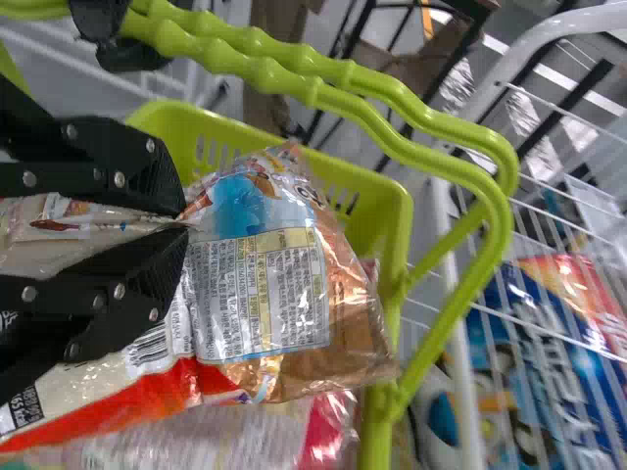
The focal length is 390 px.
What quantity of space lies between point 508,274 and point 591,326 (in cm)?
8.8

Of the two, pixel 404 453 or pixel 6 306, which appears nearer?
pixel 6 306

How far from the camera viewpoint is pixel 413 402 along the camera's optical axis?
1.444ft

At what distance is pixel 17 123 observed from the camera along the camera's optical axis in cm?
10.5

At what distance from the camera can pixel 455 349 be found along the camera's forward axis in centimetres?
25.8

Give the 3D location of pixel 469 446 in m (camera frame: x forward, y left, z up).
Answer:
(0.219, -0.087, -0.123)

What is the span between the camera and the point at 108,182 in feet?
0.410

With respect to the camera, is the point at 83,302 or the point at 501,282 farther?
the point at 501,282

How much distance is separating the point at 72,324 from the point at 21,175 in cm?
4.5

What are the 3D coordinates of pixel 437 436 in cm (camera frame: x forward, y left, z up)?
(39.8, -12.4, -21.2)

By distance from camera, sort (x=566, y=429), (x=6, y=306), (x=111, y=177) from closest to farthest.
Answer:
1. (x=6, y=306)
2. (x=111, y=177)
3. (x=566, y=429)

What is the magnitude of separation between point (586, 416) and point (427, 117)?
325mm

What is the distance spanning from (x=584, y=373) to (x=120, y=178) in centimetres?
40.2

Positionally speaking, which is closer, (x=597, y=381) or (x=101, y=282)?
(x=101, y=282)

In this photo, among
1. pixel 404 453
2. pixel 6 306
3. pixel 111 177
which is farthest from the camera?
pixel 404 453

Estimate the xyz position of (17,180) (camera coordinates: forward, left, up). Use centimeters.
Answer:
(10.0, 7.9, 1.4)

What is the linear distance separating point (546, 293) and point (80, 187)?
16.65 inches

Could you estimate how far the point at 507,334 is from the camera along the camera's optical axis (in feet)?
1.301

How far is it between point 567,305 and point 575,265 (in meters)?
0.061

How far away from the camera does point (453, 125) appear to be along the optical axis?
0.163 meters

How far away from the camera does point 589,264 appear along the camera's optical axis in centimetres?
42.6

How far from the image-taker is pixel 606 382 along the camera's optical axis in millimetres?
339

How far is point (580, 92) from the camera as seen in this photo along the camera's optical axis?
1665 millimetres
